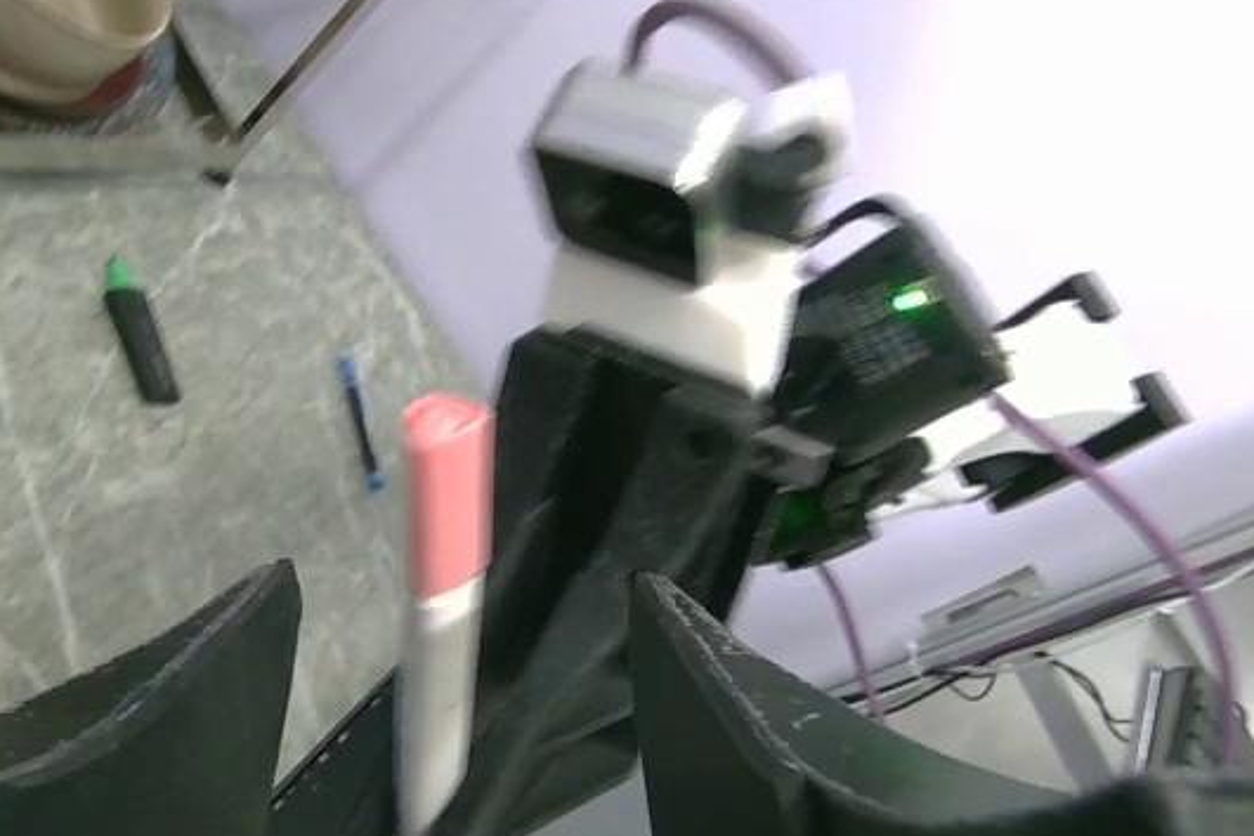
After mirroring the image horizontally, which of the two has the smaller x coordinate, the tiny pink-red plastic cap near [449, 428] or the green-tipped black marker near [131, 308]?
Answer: the tiny pink-red plastic cap
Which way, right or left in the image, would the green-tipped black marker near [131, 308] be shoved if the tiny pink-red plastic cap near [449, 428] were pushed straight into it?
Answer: left
